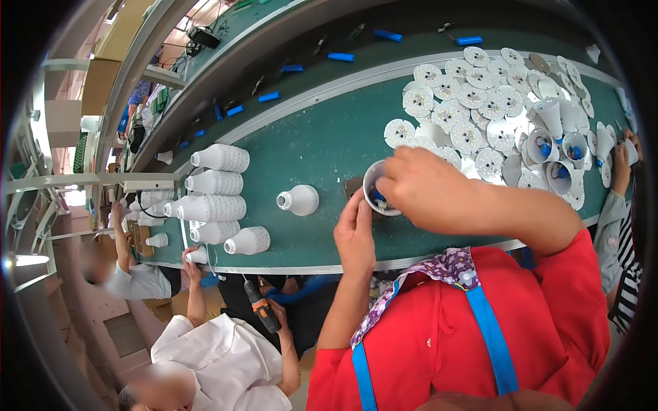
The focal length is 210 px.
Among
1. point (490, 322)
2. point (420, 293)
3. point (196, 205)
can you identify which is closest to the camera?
point (490, 322)

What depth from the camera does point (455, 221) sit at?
0.517 feet

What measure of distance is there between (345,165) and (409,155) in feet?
0.761

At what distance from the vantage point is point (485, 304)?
0.513ft

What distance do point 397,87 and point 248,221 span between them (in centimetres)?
48.7

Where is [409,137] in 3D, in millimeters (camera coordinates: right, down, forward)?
(152, -145, 354)

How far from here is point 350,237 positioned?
0.943 feet

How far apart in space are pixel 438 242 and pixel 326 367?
0.949 ft

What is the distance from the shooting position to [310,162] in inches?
17.52

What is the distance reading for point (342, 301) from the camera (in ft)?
1.000

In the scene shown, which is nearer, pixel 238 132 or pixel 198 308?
pixel 238 132

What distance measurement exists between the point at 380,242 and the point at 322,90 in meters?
0.359

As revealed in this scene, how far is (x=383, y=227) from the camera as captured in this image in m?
0.388

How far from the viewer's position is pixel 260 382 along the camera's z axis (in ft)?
1.897

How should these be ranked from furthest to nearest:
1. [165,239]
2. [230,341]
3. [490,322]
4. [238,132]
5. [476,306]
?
[165,239] > [230,341] > [238,132] > [476,306] > [490,322]

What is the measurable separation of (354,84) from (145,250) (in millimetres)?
1364

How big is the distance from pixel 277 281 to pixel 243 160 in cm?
70.1

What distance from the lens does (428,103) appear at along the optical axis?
32.7 cm

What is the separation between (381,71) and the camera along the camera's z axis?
1.183 feet

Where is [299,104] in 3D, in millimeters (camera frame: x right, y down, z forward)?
(-69, -263, 447)

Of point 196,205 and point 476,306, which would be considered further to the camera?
point 196,205

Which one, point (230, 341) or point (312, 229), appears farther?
point (230, 341)

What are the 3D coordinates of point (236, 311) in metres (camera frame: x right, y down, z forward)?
(-0.373, 0.393, 0.735)
